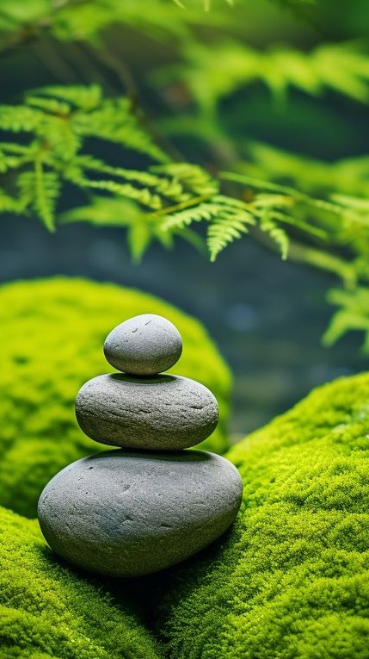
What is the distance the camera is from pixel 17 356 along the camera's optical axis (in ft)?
12.0

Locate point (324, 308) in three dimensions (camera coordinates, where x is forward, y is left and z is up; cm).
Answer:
(812, -145, 21)

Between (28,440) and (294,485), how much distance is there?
4.29 feet

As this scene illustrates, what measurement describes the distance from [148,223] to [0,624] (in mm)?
1719

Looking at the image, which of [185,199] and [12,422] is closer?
[185,199]

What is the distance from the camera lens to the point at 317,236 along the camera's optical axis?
318 centimetres

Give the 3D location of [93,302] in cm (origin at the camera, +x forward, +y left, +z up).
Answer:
(404, 47, 14)

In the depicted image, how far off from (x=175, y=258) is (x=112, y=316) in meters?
5.16

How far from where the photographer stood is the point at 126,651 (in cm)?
220

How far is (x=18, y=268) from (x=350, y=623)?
6793 millimetres

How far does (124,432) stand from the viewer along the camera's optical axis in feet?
7.93

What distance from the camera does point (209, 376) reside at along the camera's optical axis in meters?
3.79

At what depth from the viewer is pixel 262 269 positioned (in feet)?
29.0

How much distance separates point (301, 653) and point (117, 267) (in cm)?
670

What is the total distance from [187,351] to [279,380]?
8.27 feet

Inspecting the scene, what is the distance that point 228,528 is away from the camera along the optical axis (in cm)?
253

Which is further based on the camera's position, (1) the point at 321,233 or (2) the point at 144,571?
(1) the point at 321,233

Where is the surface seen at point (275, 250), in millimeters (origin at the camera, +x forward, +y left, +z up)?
(3859, -446, 387)

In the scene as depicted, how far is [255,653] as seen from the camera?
209 cm

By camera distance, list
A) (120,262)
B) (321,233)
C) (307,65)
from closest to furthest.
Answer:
(321,233), (307,65), (120,262)

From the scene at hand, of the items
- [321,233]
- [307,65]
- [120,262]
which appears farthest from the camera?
[120,262]

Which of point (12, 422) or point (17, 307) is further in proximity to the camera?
point (17, 307)

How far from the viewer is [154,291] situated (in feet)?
27.0
